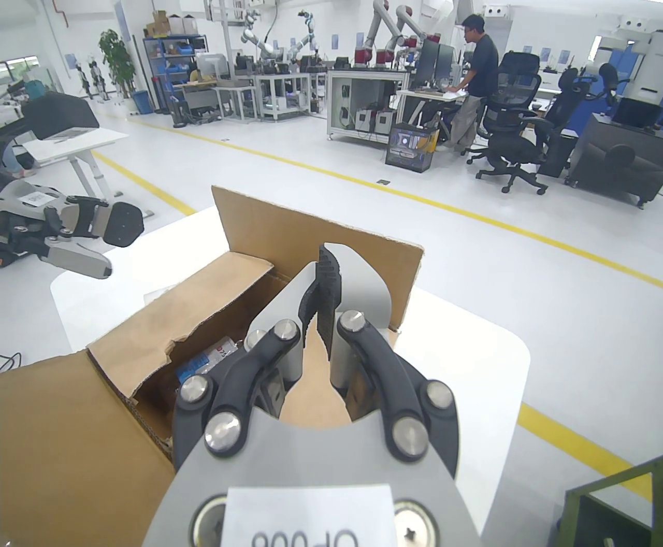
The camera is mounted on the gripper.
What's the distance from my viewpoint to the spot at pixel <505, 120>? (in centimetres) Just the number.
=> 248.2
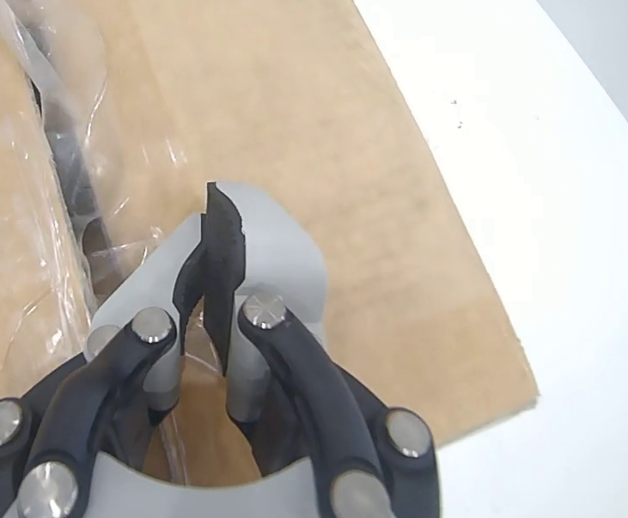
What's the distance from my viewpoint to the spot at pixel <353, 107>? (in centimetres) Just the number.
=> 15.5
